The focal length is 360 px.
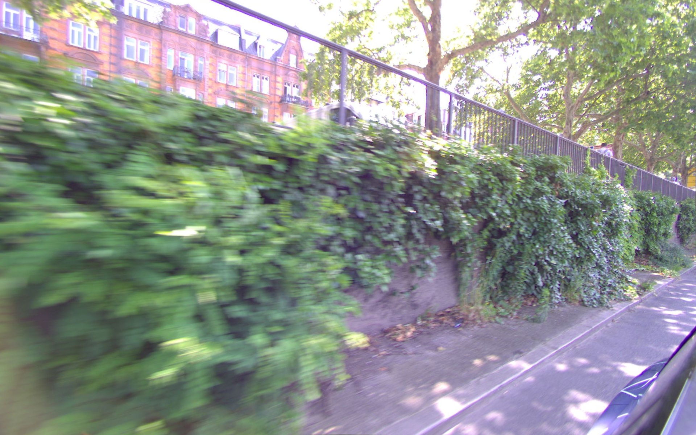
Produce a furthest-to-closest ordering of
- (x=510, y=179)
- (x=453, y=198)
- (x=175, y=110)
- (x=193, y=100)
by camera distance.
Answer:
(x=510, y=179) → (x=453, y=198) → (x=193, y=100) → (x=175, y=110)

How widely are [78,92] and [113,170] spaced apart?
0.63 m

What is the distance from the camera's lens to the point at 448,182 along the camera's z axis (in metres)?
3.59

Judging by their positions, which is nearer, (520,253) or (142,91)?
(142,91)

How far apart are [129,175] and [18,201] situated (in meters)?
0.55

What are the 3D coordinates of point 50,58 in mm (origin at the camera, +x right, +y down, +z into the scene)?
(-1701, -866, 2094)

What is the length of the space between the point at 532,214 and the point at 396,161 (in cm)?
319

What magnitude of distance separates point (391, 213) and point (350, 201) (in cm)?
66

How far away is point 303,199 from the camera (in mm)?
2661

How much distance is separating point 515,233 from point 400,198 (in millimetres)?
2384

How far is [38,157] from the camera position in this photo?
1.82 m

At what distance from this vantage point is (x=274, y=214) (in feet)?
8.55

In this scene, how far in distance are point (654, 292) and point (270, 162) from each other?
26.6ft

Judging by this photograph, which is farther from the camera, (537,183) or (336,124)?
(537,183)

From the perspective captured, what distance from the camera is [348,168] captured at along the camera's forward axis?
295 centimetres

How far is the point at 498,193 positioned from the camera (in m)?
4.64

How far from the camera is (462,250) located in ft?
15.5

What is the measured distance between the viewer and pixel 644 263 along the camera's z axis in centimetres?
1104

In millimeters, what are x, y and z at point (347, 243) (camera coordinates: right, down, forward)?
(33, 268, 3285)

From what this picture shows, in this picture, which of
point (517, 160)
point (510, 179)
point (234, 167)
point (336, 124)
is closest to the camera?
point (234, 167)

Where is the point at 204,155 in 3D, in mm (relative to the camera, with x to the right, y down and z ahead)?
(-874, -350, 2261)

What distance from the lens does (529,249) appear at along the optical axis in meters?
5.04

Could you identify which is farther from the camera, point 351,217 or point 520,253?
point 520,253
